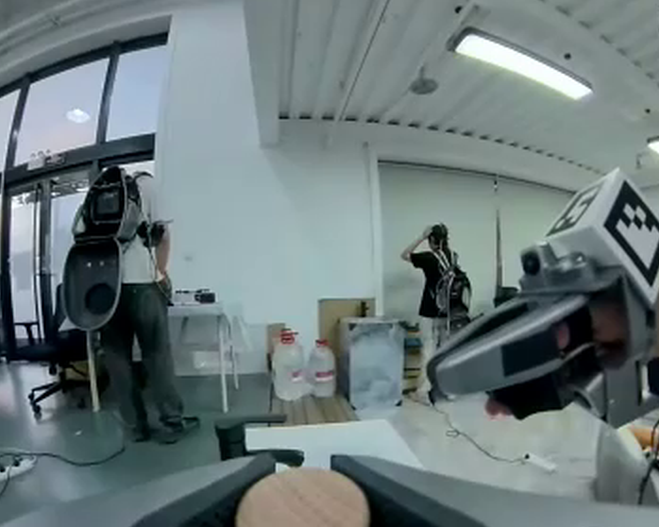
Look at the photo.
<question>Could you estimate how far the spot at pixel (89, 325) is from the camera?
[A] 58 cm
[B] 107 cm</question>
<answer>[B]</answer>
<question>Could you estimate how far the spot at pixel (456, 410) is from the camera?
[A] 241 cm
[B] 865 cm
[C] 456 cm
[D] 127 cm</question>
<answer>[A]</answer>
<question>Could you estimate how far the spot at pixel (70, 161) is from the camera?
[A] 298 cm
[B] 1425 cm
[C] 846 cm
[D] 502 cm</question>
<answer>[A]</answer>
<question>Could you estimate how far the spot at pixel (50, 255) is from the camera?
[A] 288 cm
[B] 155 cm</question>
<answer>[A]</answer>
